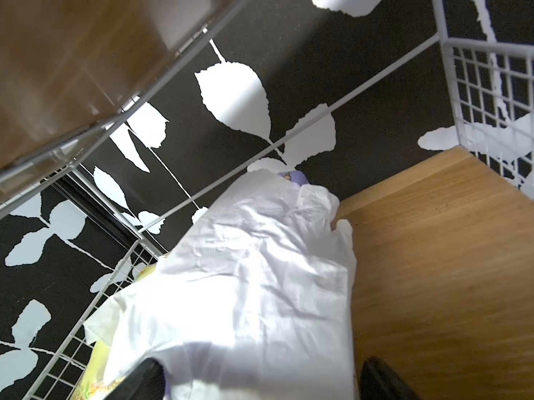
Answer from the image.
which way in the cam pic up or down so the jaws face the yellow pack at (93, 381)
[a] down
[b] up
a
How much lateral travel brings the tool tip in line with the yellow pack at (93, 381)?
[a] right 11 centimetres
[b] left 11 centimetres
b
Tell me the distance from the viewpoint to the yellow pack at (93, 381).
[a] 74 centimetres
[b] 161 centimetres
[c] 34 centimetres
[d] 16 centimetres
d
